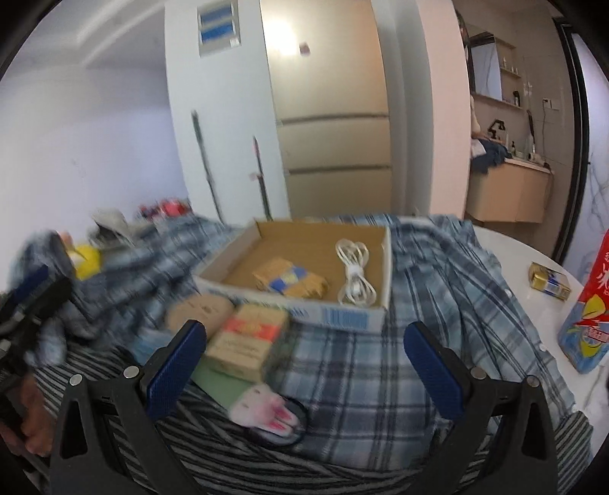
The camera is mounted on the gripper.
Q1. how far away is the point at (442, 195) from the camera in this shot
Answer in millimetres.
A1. The depth of the point at (442, 195) is 1086 mm.

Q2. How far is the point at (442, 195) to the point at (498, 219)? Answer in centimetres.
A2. The direct distance between the point at (442, 195) and the point at (498, 219) works out to 48.7 cm.

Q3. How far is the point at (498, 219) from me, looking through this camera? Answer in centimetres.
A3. Seen from the camera, the point at (498, 219) lies at a depth of 108.9 cm.

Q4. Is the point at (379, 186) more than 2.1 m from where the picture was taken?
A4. No.

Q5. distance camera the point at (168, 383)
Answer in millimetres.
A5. In this image, the depth of the point at (168, 383) is roughly 66 mm.

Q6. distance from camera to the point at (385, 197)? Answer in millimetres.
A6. From where the picture was taken, the point at (385, 197) is about 1062 mm away.

